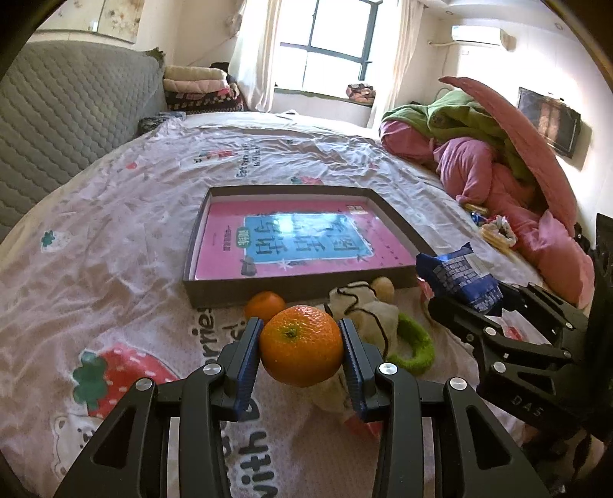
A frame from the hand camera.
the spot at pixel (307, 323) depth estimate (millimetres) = 102
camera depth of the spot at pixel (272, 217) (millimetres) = 362
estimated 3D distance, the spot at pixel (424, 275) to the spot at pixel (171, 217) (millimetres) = 345
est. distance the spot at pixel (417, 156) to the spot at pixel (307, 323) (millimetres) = 1006
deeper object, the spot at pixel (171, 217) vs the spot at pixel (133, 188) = spot at pixel (133, 188)
